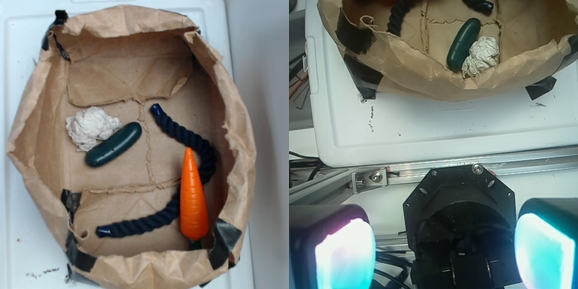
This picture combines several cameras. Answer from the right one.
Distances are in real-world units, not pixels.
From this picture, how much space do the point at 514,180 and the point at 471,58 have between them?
16.7 centimetres

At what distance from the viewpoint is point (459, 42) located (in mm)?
201

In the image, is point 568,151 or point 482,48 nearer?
point 482,48

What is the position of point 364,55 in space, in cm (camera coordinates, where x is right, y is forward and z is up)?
(-4.8, 13.7, 6.2)

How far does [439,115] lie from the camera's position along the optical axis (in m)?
0.247

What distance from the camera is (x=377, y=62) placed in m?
0.139

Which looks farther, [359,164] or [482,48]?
[359,164]

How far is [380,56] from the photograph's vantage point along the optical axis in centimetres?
13.5

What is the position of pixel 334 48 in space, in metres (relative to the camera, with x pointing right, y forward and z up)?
(-0.132, 0.257, 0.127)

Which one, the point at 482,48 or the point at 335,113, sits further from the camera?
the point at 335,113

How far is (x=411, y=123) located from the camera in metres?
0.249

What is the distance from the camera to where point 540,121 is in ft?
0.794

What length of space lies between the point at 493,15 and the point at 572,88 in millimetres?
133

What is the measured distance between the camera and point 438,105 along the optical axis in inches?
9.71

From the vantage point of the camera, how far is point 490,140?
0.244m

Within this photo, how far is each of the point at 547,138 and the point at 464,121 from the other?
0.106 meters

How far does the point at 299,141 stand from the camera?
0.281 m

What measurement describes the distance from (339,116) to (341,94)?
28 mm

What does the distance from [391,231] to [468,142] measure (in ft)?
0.529

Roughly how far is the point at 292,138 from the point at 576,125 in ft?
1.281

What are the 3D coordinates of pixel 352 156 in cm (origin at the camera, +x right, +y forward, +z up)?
(-10.4, 25.3, -1.5)
